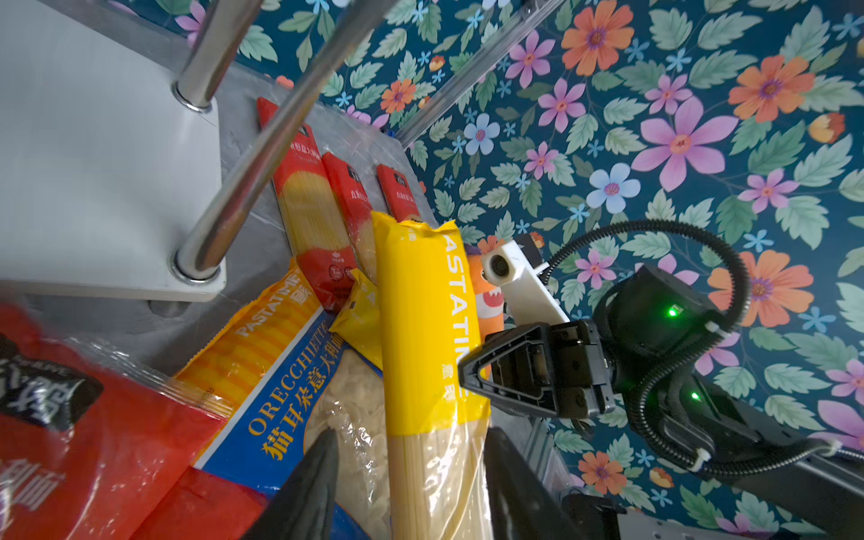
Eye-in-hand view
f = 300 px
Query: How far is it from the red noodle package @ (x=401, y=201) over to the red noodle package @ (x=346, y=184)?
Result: Roughly 14.9 centimeters.
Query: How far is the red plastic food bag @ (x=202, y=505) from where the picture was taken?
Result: Roughly 18.0 centimeters.
